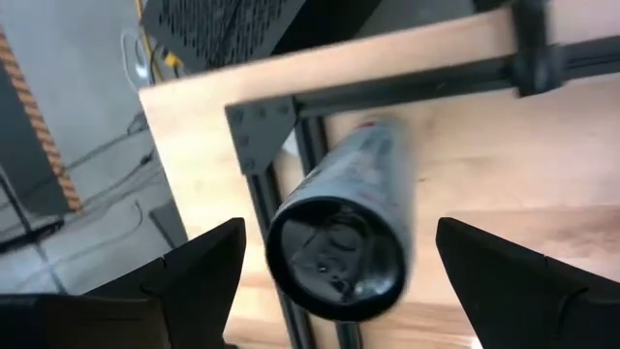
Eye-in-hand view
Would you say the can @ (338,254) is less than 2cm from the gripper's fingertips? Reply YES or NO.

YES

